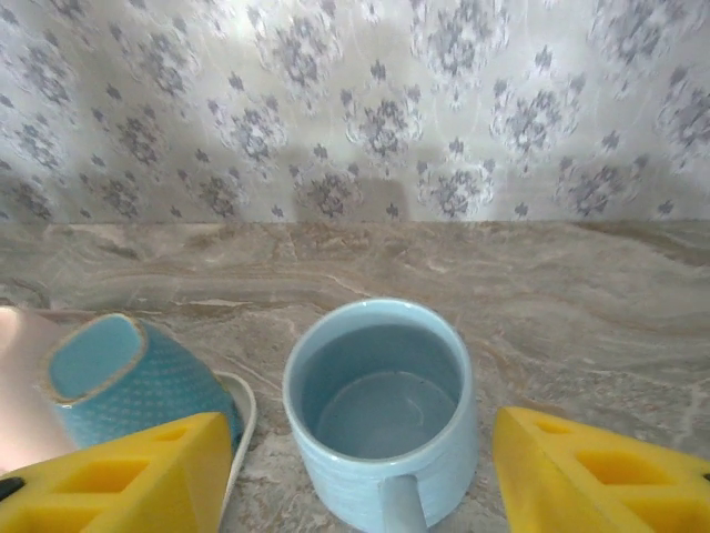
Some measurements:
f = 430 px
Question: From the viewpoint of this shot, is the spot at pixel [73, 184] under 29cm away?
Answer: no

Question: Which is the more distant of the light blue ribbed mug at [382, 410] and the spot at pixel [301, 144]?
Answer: the spot at pixel [301, 144]

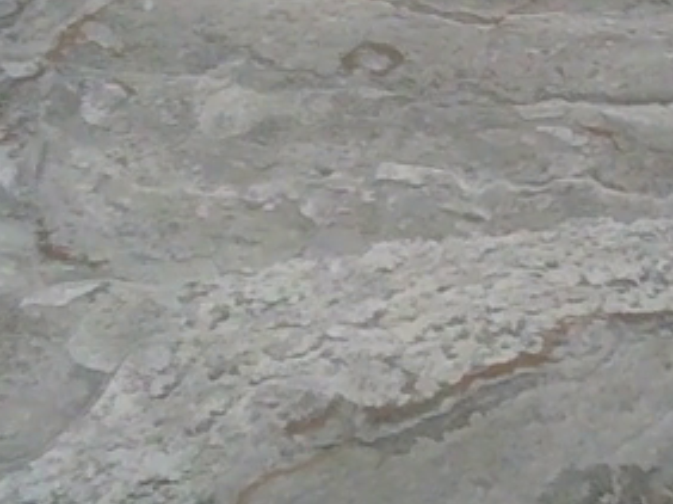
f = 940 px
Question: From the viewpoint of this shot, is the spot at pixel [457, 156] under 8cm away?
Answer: no

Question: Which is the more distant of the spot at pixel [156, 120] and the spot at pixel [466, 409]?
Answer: the spot at pixel [156, 120]

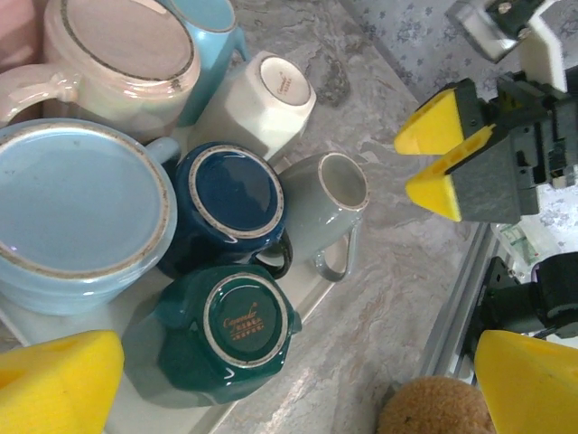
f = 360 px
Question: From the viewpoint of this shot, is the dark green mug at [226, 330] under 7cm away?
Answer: no

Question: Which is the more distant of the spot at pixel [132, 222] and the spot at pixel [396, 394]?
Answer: the spot at pixel [396, 394]

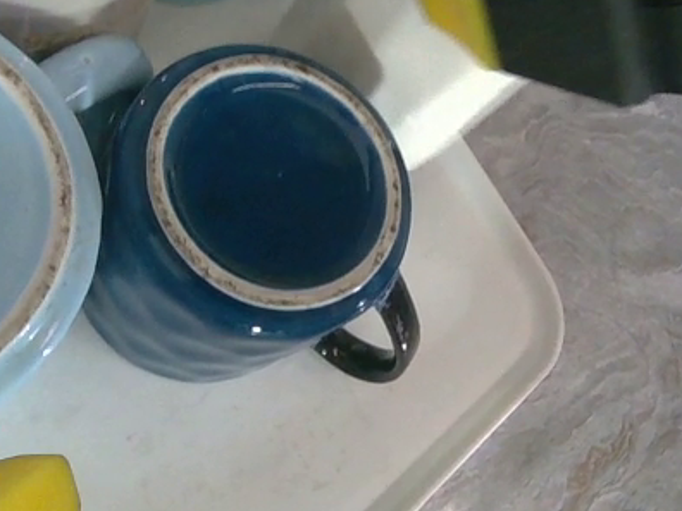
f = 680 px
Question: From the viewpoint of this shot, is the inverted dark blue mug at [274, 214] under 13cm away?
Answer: no

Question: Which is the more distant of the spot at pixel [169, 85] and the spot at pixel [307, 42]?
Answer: the spot at pixel [307, 42]

